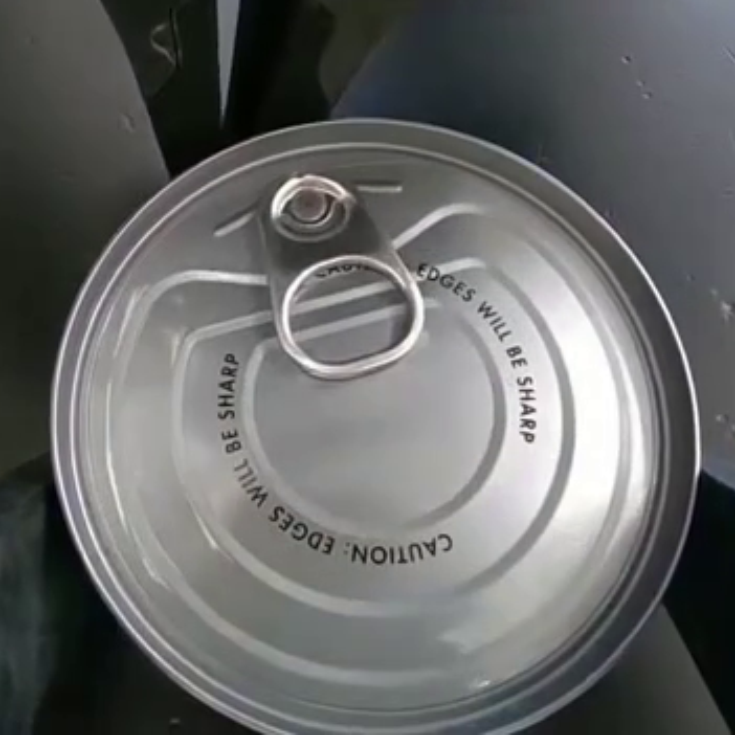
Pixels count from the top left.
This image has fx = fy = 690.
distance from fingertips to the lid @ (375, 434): 0.02 m
